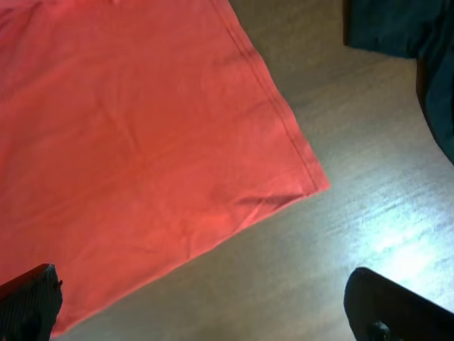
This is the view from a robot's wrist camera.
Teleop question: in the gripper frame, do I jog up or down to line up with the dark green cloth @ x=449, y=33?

up

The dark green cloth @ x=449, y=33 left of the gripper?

No.

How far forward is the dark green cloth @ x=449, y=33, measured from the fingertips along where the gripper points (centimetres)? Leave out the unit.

27.6

